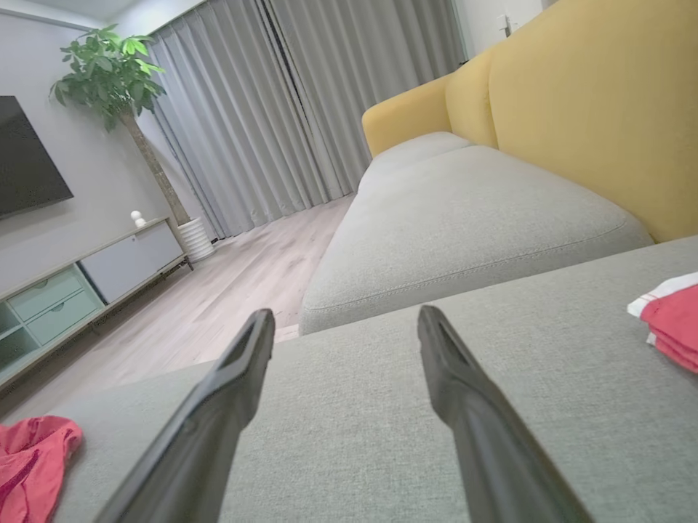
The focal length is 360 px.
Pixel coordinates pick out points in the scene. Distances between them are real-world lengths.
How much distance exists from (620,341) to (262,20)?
384.5 centimetres

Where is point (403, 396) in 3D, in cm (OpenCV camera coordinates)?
(4.1, 10.2, 26.2)

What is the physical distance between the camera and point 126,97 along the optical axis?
297.8cm

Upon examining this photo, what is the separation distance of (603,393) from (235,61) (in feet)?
12.88

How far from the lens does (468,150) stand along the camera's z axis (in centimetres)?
133.9

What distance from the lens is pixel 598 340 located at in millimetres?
252

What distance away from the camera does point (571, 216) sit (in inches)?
21.43

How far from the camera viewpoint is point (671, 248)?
35.8 centimetres

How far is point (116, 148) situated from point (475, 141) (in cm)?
294.3

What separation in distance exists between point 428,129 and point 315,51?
1.47 meters

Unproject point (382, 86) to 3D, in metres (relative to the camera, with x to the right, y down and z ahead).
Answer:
(0.300, -1.560, 3.333)

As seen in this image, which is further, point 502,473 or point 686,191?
point 686,191

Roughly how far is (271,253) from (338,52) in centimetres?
198.1

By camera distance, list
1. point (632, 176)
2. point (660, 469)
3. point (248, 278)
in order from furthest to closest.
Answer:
point (248, 278), point (632, 176), point (660, 469)

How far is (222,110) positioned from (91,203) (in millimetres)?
1545

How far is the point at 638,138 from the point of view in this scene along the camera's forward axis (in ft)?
1.71

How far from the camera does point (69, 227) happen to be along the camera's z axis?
7.983 feet

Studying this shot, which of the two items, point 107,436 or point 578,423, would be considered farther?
point 107,436

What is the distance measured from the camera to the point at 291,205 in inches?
150.08

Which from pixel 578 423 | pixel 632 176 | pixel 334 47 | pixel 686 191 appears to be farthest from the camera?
pixel 334 47

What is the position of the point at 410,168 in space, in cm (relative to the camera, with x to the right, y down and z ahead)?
(22.4, -34.0, 134.7)

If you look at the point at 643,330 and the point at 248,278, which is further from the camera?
the point at 248,278

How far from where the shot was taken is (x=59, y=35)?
2862mm
